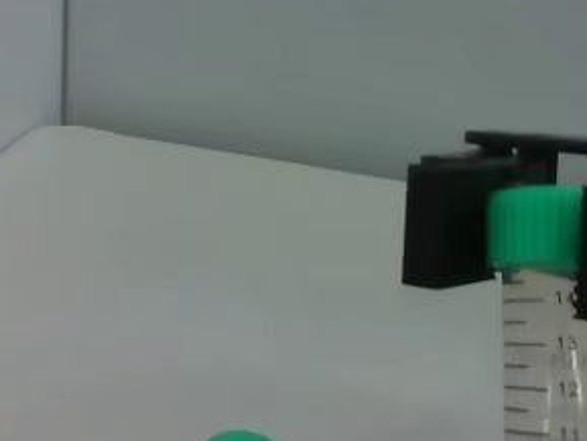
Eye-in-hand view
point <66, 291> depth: 60 cm
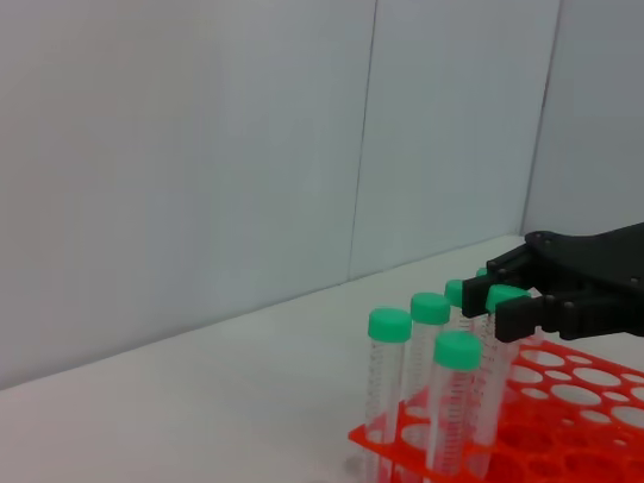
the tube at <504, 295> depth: 36 cm
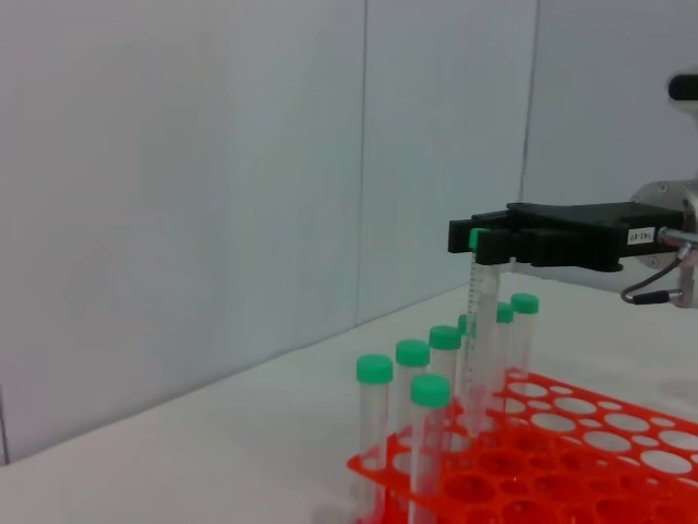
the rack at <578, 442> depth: 43 cm
